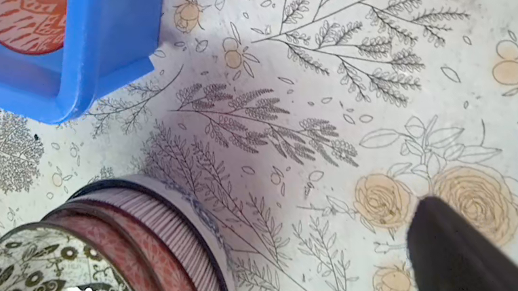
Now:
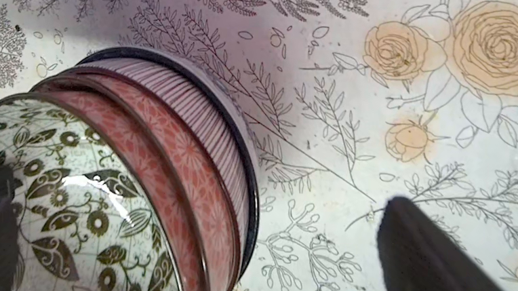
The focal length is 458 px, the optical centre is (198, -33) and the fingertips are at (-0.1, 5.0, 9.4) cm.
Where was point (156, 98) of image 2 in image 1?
[156, 236]
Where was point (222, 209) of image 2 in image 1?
out of view
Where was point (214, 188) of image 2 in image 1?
out of view
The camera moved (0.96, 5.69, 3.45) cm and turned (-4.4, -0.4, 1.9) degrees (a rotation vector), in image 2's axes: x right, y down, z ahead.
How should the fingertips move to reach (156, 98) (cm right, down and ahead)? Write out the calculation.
In image 1: (156, 236)
Lens distortion: small, but non-square pixels can throw off triangulation
Depth by eye ≈ 17.6 cm
Right of the camera ≈ -1.6 cm
Down from the camera ≈ 4.7 cm
Offset = (right, down, depth) − fingertips = (-1.6, 4.7, 17.6) − (-0.1, 5.0, 9.4) = (-1.5, -0.3, 8.2) cm
Between the fingers? no
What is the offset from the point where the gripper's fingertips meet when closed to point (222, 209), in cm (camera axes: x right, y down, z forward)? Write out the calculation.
In image 1: out of view, so can't triangulate
Depth by eye ≈ 17.0 cm
Right of the camera ≈ 0.9 cm
Down from the camera ≈ 8.4 cm
Offset = (right, down, depth) − fingertips = (0.9, 8.4, 17.0) − (-0.1, 5.0, 9.4) = (1.0, 3.4, 7.6) cm
Between the fingers? no
